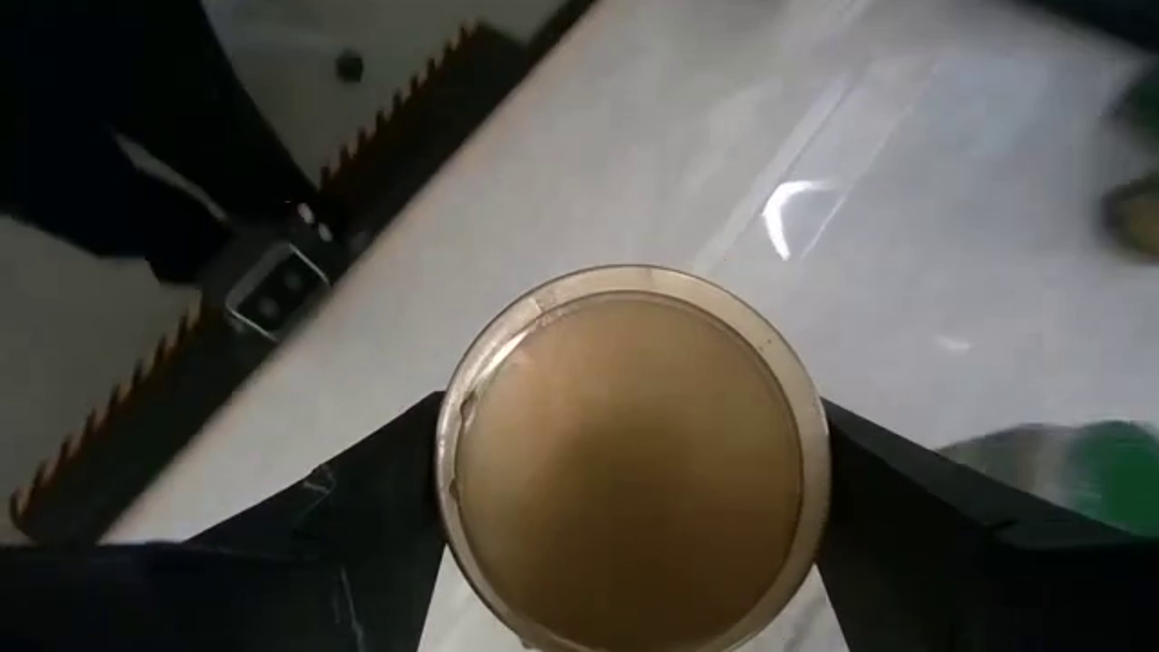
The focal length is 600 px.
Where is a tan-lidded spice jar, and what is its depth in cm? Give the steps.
Pixel: (632, 451)
Edges: (435, 458), (828, 458)
Size in the image = 828 - 435 = 393 px
Actual size ~ 5.5 cm
Distance from the camera = focal length * actual size / size in the image = 600 * 5.5 / 393 = 8.4 cm
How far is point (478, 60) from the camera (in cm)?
144.2
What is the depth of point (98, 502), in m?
0.295
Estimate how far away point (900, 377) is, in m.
0.296
